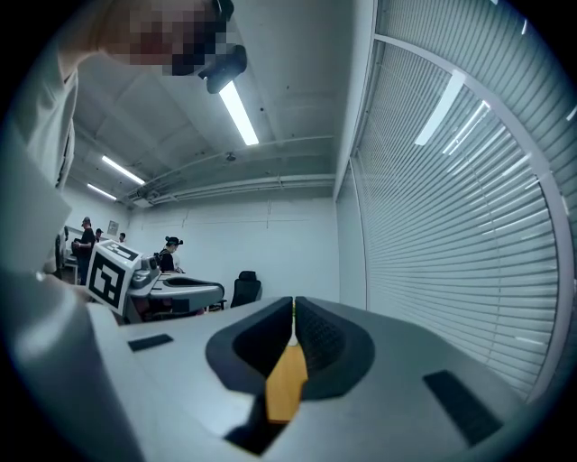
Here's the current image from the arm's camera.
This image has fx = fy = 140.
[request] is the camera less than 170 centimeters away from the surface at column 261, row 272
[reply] No.
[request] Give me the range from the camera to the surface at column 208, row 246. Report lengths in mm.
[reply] Estimated at 2867 millimeters.
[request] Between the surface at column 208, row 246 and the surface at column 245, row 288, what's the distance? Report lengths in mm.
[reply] Just about 1389 millimeters.
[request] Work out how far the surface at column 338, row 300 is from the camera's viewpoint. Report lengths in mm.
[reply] The surface at column 338, row 300 sits about 2070 millimeters away.
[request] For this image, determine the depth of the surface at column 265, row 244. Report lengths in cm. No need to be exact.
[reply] 265 centimeters, roughly.
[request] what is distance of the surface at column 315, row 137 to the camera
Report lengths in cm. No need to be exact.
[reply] It's 178 centimeters away.
